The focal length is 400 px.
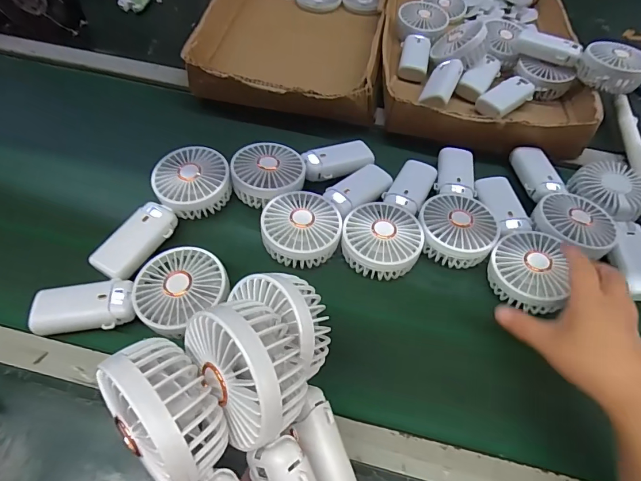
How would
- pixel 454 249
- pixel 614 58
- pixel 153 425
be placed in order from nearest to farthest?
pixel 153 425, pixel 454 249, pixel 614 58

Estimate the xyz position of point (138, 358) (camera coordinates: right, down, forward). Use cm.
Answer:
(-10.3, 6.7, 22.9)

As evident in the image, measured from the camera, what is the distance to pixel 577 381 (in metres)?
0.30

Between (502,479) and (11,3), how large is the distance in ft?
3.06

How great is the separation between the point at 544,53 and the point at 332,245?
46.6 centimetres

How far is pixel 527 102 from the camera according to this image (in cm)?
62.2

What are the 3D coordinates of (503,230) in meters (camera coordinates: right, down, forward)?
(0.207, -0.011, 0.456)

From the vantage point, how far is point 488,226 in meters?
0.45

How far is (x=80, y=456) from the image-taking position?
0.33 metres

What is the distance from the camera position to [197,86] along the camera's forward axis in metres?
0.58

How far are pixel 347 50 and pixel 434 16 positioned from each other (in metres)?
0.15

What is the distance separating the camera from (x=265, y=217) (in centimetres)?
44.2

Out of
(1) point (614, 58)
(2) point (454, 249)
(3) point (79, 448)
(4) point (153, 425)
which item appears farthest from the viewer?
(1) point (614, 58)

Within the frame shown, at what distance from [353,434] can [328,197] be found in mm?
253

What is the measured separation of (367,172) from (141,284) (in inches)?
11.52

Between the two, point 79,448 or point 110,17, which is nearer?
point 79,448

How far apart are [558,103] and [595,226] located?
0.918 ft

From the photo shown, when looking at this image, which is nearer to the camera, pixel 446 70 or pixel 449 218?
pixel 449 218

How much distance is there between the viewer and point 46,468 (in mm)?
326

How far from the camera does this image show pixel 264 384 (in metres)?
0.22

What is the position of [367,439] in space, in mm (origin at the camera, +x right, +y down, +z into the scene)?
(41, 175, 356)

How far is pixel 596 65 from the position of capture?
572 mm

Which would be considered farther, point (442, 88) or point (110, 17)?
point (110, 17)
